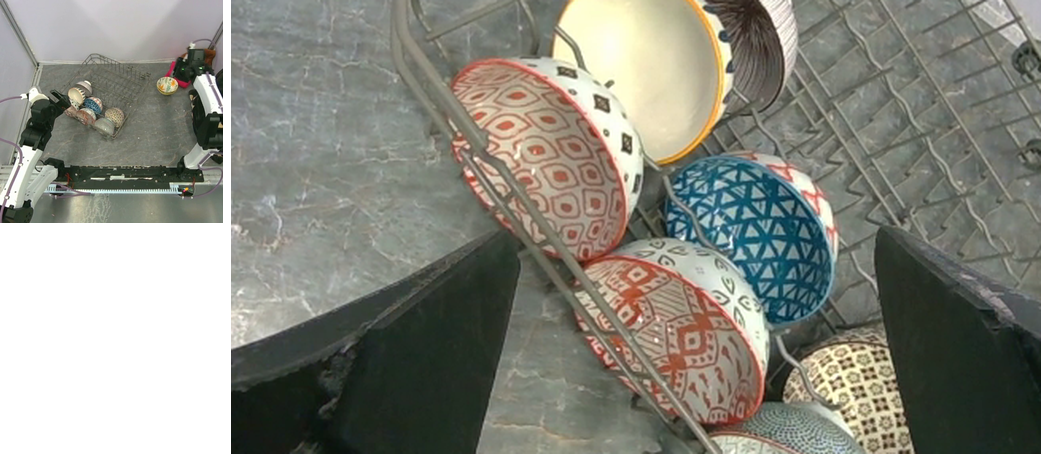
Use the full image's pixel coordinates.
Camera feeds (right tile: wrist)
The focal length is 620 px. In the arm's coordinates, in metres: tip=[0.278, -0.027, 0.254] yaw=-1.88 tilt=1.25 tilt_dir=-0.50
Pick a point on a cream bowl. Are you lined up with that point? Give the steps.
Cream bowl: pixel (647, 61)
Where the gripper would land if lowered vertically: (478, 316)
Error right in the image: about 0.067 m
Error up in the image: about 0.143 m
Image right, in the arm's axes = (cos(yaw), sin(yaw)) = (cos(-1.88), sin(-1.88)) = (-0.304, -0.953)
Image up, in the arm's axes = (-sin(yaw), cos(yaw)) = (0.953, -0.304)
Move = error right * image right + error up * image up = 0.067 * (-0.304, -0.953) + 0.143 * (0.953, -0.304) = (0.116, -0.107) m
New position = tip + move = (0.278, -0.027) + (0.116, -0.107) = (0.394, -0.134) m
Distance to move = sqrt(0.116^2 + (-0.107)^2) = 0.158 m
Lined up (within 0.02 m)? 0.158 >= 0.02, so no
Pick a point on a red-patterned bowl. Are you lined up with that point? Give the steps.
Red-patterned bowl: pixel (678, 331)
Where the gripper would land if lowered vertically: (478, 316)
Error right in the image: about 0.100 m
Error up in the image: about -0.008 m
Image right, in the arm's axes = (cos(yaw), sin(yaw)) = (cos(-1.88), sin(-1.88)) = (-0.304, -0.953)
Image up, in the arm's axes = (-sin(yaw), cos(yaw)) = (0.953, -0.304)
Move = error right * image right + error up * image up = 0.100 * (-0.304, -0.953) + (-0.008) * (0.953, -0.304) = (-0.038, -0.093) m
New position = tip + move = (0.278, -0.027) + (-0.038, -0.093) = (0.240, -0.120) m
Distance to move = sqrt((-0.038)^2 + (-0.093)^2) = 0.100 m
Lined up (within 0.02 m)? 0.100 >= 0.02, so no
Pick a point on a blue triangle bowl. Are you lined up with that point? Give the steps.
Blue triangle bowl: pixel (749, 235)
Where the gripper would land if lowered vertically: (478, 316)
Error right in the image: about 0.148 m
Error up in the image: about 0.050 m
Image right, in the arm's axes = (cos(yaw), sin(yaw)) = (cos(-1.88), sin(-1.88)) = (-0.304, -0.953)
Image up, in the arm's axes = (-sin(yaw), cos(yaw)) = (0.953, -0.304)
Move = error right * image right + error up * image up = 0.148 * (-0.304, -0.953) + 0.050 * (0.953, -0.304) = (0.003, -0.156) m
New position = tip + move = (0.278, -0.027) + (0.003, -0.156) = (0.281, -0.183) m
Distance to move = sqrt(0.003^2 + (-0.156)^2) = 0.156 m
Lined up (within 0.02 m)? 0.156 >= 0.02, so no
